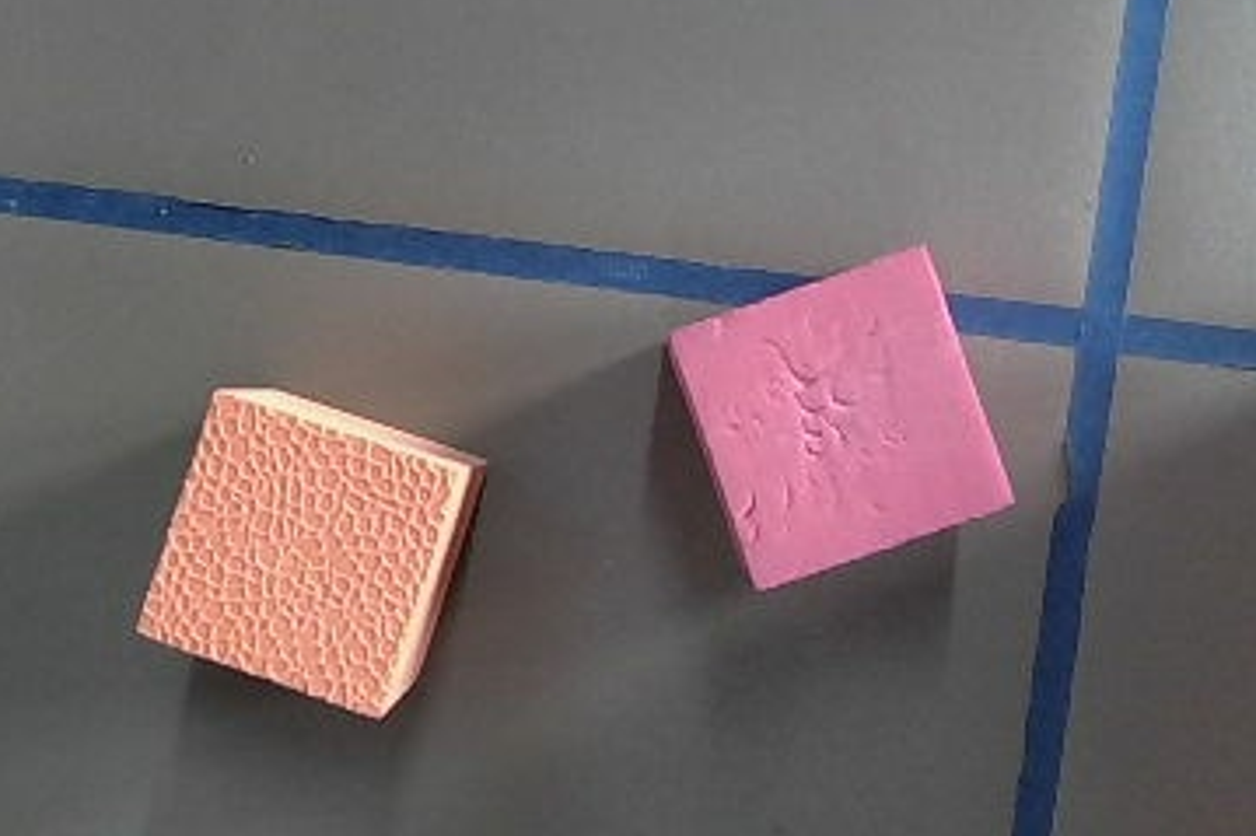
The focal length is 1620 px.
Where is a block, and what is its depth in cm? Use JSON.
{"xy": [830, 393], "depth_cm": 35.7}
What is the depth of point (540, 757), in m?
0.421
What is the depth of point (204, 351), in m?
0.430
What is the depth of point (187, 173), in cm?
43.1
